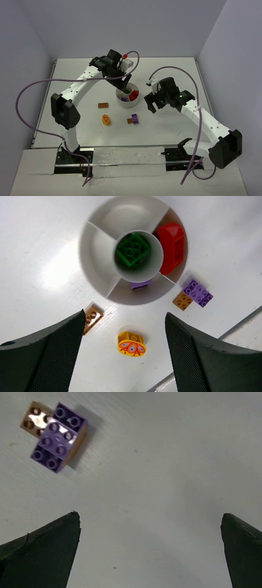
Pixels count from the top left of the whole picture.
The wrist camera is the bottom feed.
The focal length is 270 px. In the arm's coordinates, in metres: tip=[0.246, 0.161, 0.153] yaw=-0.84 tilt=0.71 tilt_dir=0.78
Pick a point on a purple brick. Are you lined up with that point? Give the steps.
Purple brick: pixel (57, 437)
Going straight down, the gripper lands at: (161, 481)
Gap right in the picture ≈ -0.100 m
Gap up in the picture ≈ 0.048 m
Picture right, in the arm's axes = (cos(yaw), sin(yaw)) = (cos(-0.84), sin(-0.84)) = (0.667, -0.745)
Picture up, in the arm's axes = (-sin(yaw), cos(yaw)) = (0.745, 0.667)
Move = gap right * picture right + gap up * picture up = -0.100 * (0.667, -0.745) + 0.048 * (0.745, 0.667) = (-0.031, 0.107) m
Target = tip + move = (0.246, 0.161) + (-0.031, 0.107) = (0.215, 0.268) m
Length of the move = sqrt((-0.031)^2 + 0.107^2) = 0.111 m
Lined up (within 0.02 m)? 0.111 >= 0.02, so no
